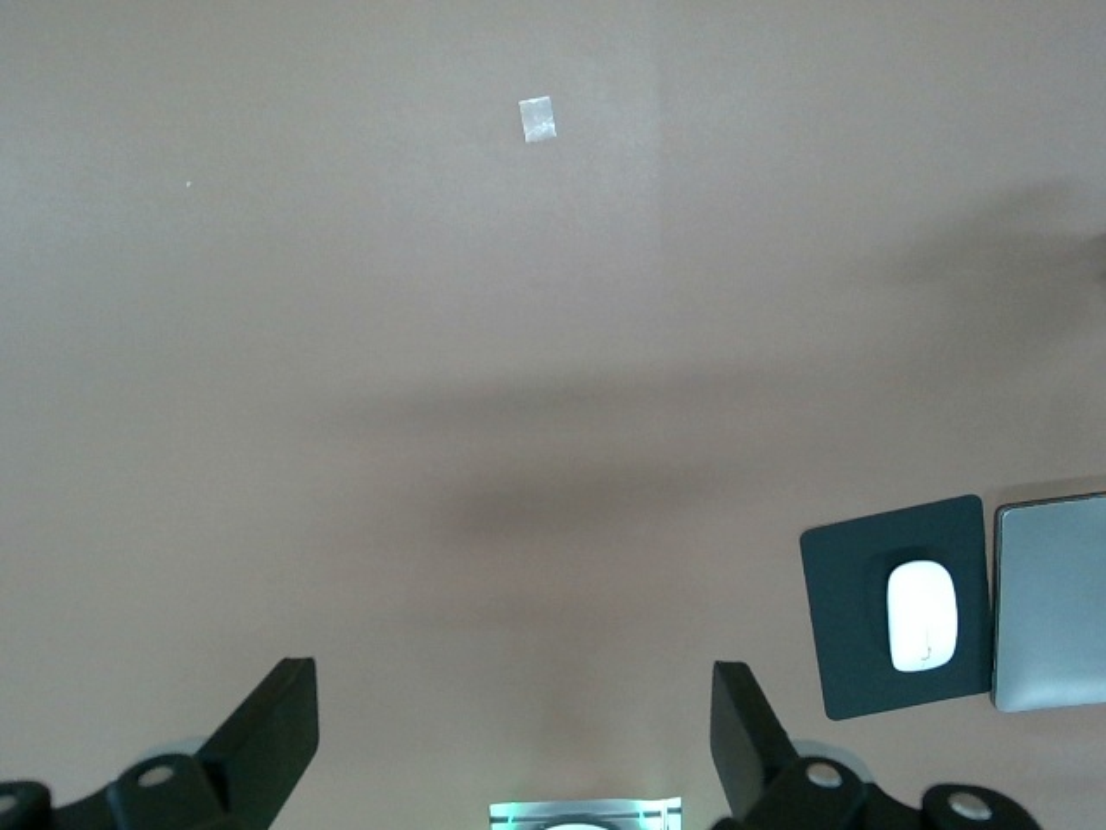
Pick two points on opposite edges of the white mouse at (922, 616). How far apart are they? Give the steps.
Real span ≈ 5.9 cm
Opposite edges: (889, 616), (956, 616)
Apparent span = 956 − 889 = 67 px
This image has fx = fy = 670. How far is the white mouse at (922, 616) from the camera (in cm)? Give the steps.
Distance from the camera = focal length × real span ÷ apparent span = 670 × 5.9 ÷ 67 = 59.0 cm
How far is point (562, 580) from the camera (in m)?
0.611
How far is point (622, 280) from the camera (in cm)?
54.1
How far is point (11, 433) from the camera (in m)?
0.581
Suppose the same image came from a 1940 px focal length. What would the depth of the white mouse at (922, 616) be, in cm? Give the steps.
Distance from the camera = focal length × real span ÷ apparent span = 1940 × 5.9 ÷ 67 = 170.8 cm
